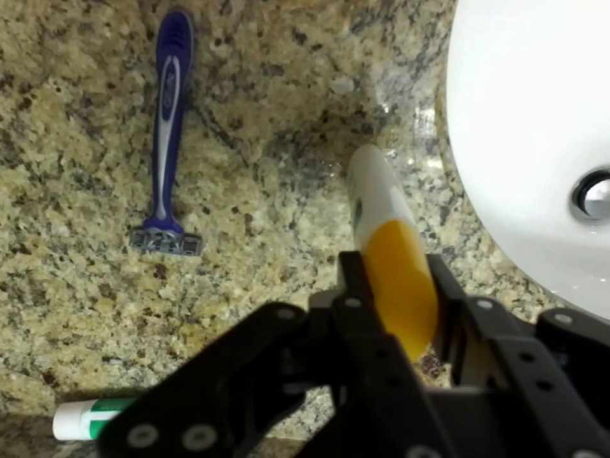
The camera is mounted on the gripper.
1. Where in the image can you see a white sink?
x=515, y=95
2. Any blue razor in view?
Yes.
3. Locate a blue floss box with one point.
This photo doesn't show any blue floss box.
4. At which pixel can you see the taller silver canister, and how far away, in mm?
This photo doesn't show any taller silver canister.
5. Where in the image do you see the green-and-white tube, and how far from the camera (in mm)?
x=89, y=418, 300 mm
